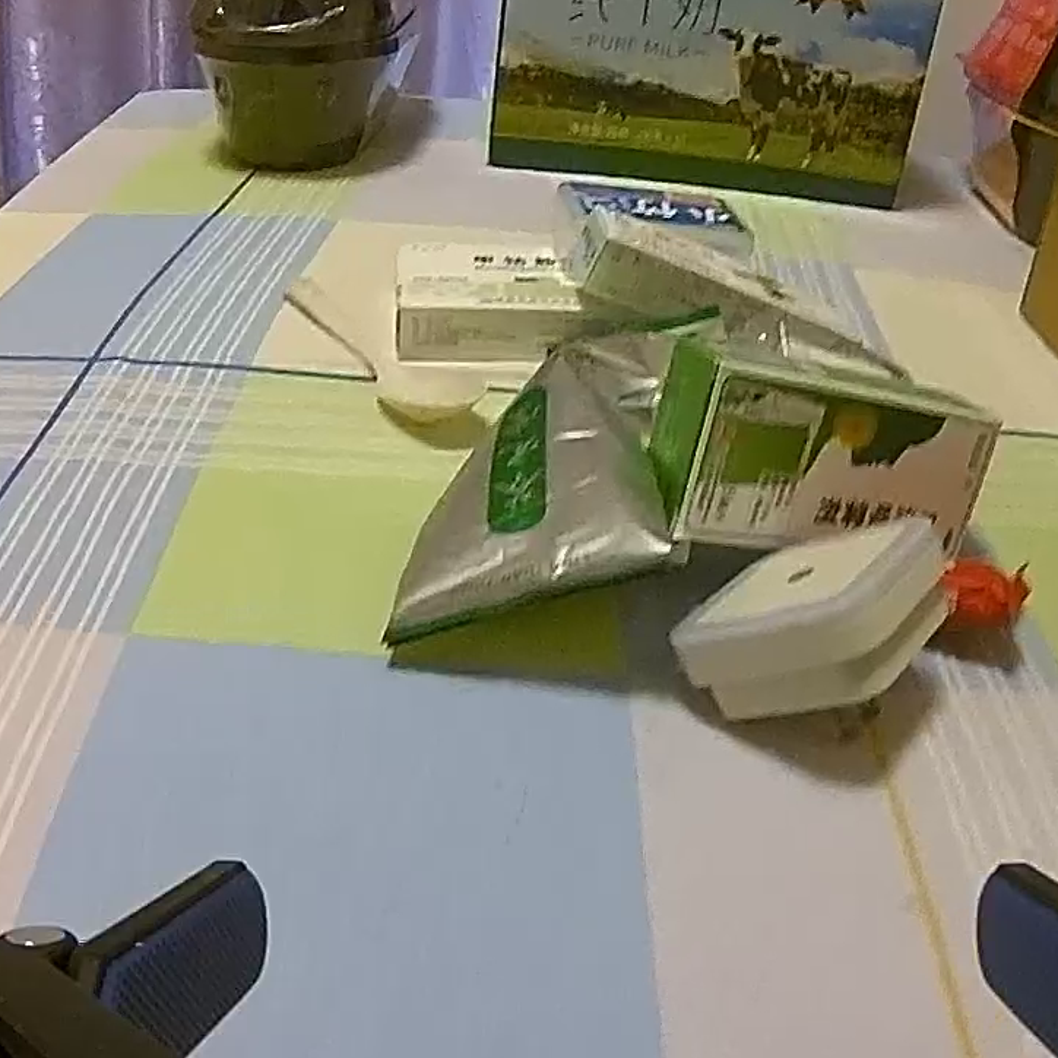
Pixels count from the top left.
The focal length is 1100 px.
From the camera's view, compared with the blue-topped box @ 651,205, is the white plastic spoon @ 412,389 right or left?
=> left
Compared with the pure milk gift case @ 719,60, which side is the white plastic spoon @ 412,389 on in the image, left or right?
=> left
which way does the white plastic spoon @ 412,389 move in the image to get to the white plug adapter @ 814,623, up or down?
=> down
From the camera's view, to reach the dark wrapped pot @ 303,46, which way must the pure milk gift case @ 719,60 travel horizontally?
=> left
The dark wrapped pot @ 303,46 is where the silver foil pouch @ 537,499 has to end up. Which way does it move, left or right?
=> left
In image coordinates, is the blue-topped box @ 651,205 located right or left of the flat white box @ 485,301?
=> right
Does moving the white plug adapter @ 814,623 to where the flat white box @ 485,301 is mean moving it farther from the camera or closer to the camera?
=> farther
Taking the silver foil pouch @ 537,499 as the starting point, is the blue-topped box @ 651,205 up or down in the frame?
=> up
